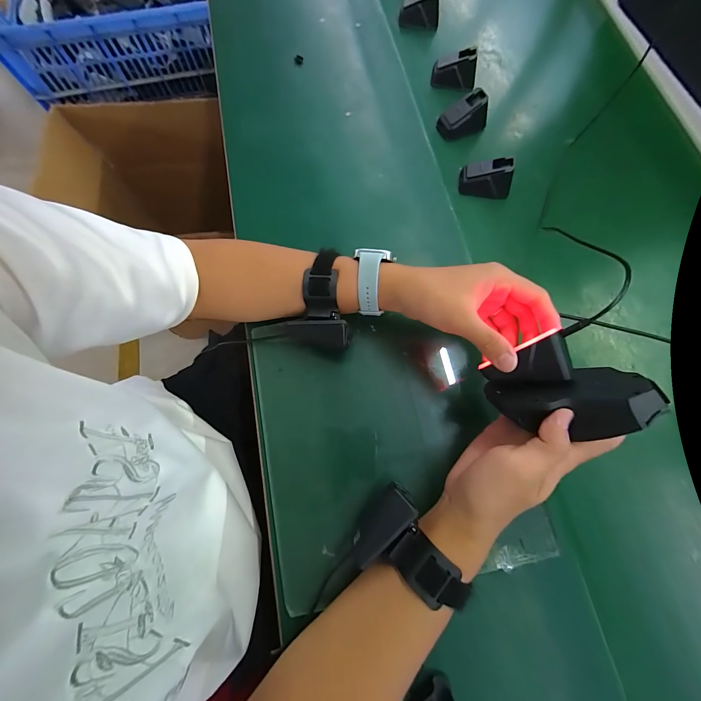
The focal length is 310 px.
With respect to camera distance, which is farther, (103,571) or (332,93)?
(332,93)

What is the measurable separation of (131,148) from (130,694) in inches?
40.39

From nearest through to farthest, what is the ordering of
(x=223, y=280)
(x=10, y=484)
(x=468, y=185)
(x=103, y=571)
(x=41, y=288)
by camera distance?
(x=10, y=484)
(x=41, y=288)
(x=103, y=571)
(x=223, y=280)
(x=468, y=185)

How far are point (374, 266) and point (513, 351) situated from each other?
148 millimetres

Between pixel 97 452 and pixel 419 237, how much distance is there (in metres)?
0.438

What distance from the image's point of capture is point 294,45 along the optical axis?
1.688ft

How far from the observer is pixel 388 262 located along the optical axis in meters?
0.308

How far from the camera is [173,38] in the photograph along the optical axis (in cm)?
65.4

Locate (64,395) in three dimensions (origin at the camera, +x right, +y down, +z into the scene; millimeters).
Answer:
(-194, 30, 210)

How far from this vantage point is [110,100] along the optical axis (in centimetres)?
71.7

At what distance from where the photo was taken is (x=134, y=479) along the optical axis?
0.846 feet

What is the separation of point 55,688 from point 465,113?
2.208 ft

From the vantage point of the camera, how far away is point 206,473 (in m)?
0.344

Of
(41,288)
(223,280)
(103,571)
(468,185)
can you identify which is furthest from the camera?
(468,185)

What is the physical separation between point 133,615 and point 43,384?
0.186 meters

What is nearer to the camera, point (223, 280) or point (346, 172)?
point (223, 280)

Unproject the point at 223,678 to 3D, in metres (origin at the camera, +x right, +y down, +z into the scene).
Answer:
(-0.145, 0.372, 0.351)

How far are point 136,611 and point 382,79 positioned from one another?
2.321 ft

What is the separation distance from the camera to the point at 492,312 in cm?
31.0

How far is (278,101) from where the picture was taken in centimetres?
48.3

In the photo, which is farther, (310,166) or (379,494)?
(310,166)

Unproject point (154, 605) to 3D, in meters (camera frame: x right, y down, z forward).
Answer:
(-0.163, 0.213, 0.257)

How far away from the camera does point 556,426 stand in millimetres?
223
